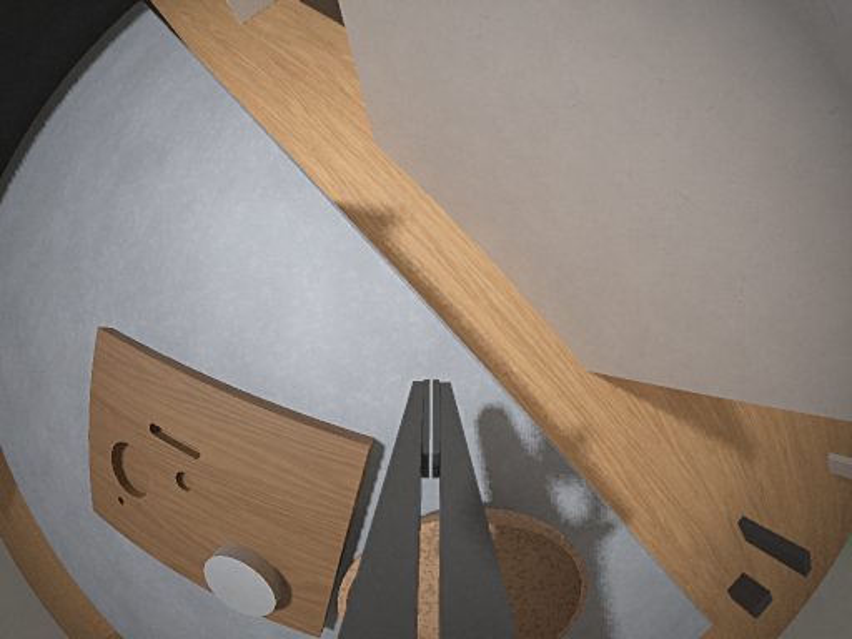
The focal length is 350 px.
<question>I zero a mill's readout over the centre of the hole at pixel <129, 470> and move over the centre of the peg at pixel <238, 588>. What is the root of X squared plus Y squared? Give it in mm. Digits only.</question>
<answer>113</answer>
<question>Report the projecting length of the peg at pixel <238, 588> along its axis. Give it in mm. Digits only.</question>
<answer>15</answer>
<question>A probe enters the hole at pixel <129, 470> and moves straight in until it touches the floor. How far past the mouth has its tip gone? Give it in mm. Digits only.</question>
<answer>10</answer>
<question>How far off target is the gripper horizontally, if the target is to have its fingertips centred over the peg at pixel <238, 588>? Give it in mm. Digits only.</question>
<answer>186</answer>
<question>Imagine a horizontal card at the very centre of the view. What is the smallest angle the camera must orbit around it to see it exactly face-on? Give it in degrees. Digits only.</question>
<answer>3</answer>
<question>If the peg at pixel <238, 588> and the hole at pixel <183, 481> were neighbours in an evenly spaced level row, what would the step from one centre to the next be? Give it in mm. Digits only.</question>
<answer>76</answer>
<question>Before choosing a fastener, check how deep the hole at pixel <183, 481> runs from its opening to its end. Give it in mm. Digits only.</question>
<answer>6</answer>
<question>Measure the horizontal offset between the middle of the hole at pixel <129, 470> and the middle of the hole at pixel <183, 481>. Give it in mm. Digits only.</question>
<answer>58</answer>
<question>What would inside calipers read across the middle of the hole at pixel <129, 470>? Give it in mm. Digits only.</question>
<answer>43</answer>
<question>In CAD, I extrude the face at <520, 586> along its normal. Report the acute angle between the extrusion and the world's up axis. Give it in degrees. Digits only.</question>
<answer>0</answer>
